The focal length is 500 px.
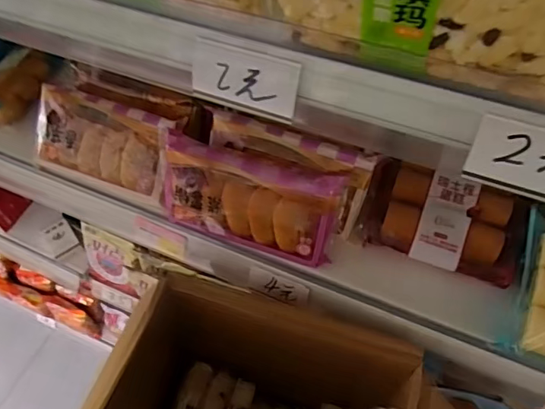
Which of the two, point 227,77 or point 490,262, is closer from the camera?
point 227,77

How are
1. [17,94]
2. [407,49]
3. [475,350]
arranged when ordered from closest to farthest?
1. [407,49]
2. [475,350]
3. [17,94]

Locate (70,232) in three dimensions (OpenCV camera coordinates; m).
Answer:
(-0.410, 0.056, 1.004)

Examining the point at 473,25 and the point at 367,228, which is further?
the point at 367,228

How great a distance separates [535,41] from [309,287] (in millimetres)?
354

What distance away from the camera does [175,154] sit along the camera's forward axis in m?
0.50

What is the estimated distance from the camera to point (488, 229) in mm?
498

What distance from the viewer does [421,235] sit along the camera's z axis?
1.648ft

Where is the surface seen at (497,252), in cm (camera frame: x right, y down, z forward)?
(22.4, 4.7, 49.3)

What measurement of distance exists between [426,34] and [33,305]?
4.469 feet

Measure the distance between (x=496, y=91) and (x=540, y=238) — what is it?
0.906 ft

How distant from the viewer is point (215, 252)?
64.0 cm

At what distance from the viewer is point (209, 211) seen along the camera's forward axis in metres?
0.53

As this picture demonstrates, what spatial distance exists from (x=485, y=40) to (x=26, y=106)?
0.59 metres

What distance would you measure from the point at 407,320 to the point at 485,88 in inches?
12.03

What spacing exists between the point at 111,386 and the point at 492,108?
0.39 metres

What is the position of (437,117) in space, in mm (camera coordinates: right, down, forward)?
(89, -47, 266)

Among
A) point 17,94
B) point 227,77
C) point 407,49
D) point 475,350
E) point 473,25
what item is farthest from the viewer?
point 17,94

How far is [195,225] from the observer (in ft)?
1.82

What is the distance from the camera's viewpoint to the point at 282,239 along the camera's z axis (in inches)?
20.32

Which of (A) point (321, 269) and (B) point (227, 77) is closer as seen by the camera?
(B) point (227, 77)

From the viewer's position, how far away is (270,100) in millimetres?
300

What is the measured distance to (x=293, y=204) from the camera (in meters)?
0.49
